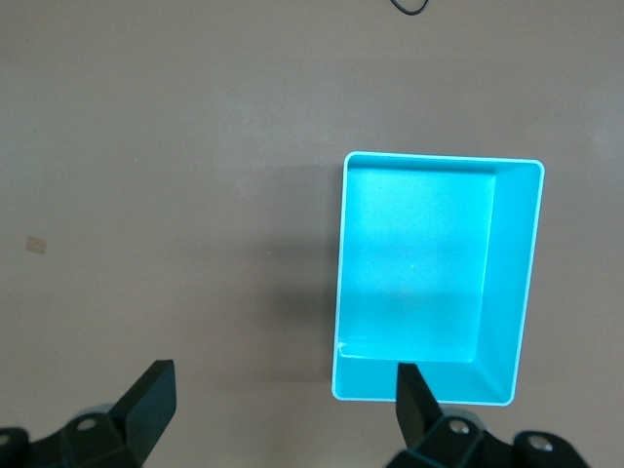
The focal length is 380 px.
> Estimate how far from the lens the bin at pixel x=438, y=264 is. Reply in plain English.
The depth is 0.562 m.
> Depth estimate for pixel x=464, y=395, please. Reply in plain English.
I'd estimate 0.505 m.
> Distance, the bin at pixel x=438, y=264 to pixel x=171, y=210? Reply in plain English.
roughly 0.404 m
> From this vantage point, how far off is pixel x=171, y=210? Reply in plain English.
I'd estimate 0.554 m.
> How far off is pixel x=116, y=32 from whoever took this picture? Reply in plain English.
0.519 m.
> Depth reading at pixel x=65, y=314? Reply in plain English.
Depth: 0.578 m.
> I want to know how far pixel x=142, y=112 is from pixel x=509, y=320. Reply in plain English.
0.583 m or so.
